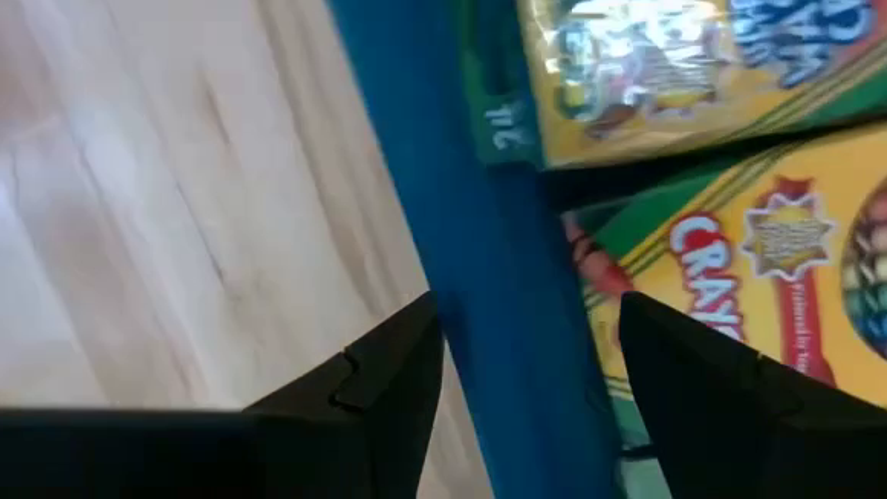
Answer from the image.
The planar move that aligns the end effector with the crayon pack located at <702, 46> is four centimetres right and five centimetres up.
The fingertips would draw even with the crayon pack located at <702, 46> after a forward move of two centimetres.
